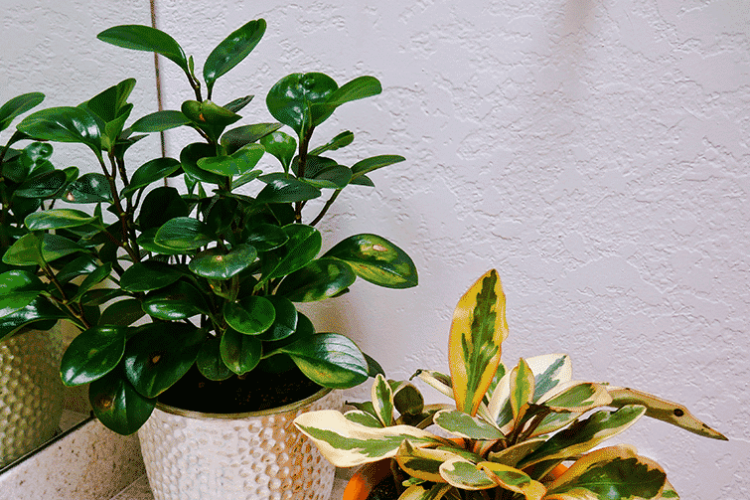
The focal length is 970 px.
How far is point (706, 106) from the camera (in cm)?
63.6
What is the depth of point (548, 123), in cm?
67.9
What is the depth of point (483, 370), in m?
0.589
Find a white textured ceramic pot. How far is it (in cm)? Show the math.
Pixel: (238, 479)
Edge pixels: (147, 473), (332, 483)
Size in the image = √((332 − 147)² + (483 − 473)²) = 185 px
Physical size ≈ 13.0 cm
Depth = focal length × physical size ÷ size in the image = 970 × 13.0 ÷ 185 = 68.2 cm
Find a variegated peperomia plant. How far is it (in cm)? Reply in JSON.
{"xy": [505, 460], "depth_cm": 56.6}
